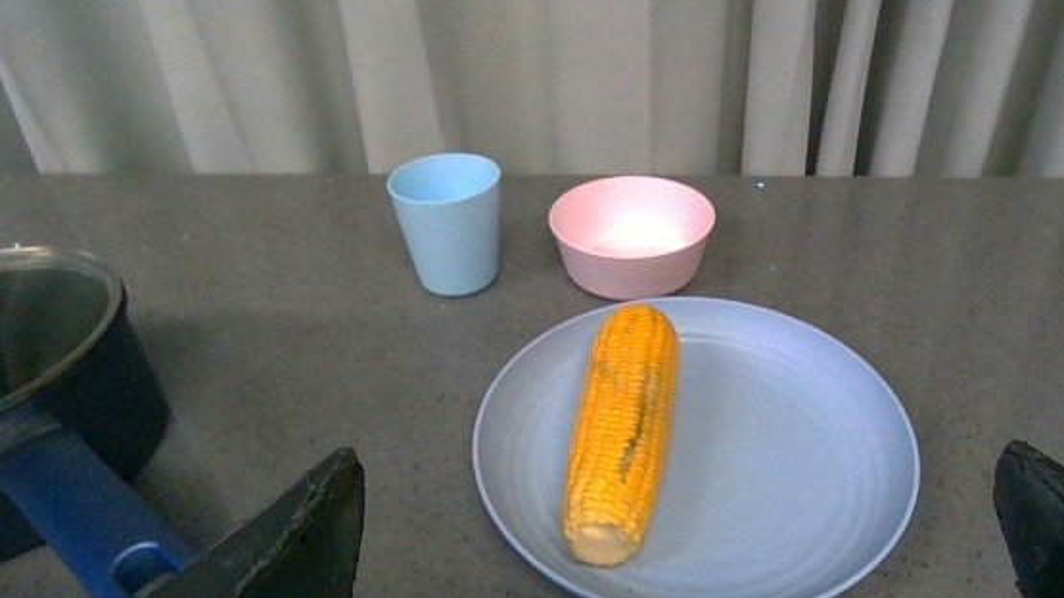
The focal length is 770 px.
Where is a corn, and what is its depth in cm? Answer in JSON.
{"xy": [624, 424], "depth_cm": 36.9}
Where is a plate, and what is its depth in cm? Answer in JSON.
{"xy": [790, 487], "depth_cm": 39.2}
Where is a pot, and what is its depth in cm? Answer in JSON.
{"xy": [83, 401], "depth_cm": 37.0}
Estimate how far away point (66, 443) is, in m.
0.324
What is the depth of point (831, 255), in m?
0.598
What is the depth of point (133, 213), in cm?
67.4
